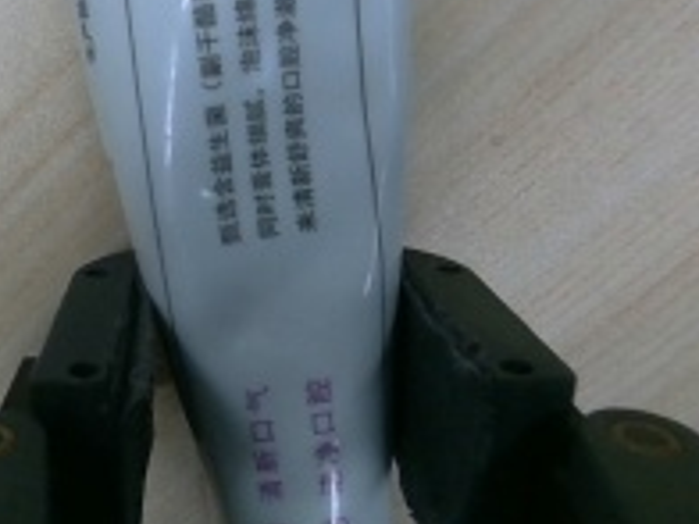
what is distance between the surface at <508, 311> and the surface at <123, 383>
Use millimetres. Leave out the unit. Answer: 38
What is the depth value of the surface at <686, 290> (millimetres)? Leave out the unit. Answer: 120
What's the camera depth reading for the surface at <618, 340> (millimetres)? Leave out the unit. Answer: 120
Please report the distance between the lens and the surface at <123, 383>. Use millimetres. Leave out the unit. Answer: 69
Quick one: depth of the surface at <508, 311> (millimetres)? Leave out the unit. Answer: 79
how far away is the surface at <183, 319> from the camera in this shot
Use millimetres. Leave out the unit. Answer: 72
